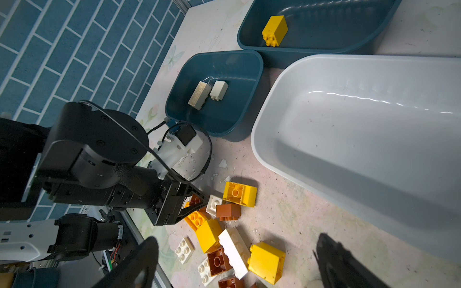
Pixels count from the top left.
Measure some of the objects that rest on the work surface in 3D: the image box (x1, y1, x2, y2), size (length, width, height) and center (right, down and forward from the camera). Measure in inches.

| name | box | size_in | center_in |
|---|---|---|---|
| brown toy brick | [207, 246, 232, 276] | [1.5, 1.2, 1.0] | [-0.6, 7.1, 10.4] |

